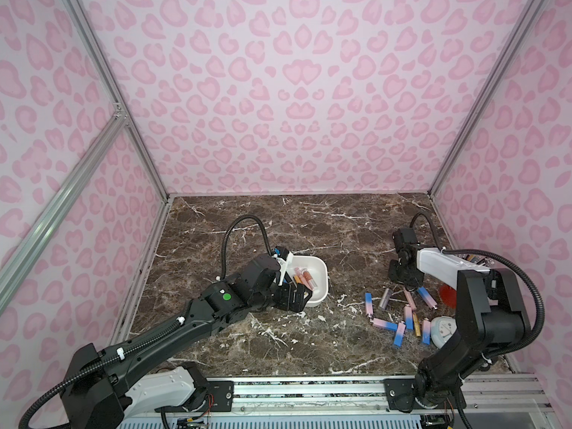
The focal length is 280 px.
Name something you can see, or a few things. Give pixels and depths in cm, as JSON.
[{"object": "diagonal aluminium frame bar", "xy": [64, 196], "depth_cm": 68.9}, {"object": "aluminium base rail", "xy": [500, 394], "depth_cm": 77.1}, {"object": "aluminium corner frame post", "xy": [107, 72], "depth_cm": 85.0}]
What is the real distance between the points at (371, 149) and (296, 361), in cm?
80.8
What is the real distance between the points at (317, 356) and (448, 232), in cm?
76.0
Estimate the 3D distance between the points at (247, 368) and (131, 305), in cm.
46.8
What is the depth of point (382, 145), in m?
1.101
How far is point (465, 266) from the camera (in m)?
0.558
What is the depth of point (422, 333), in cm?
84.4
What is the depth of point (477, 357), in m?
0.532
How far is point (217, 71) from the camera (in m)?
0.892
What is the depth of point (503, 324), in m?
0.475
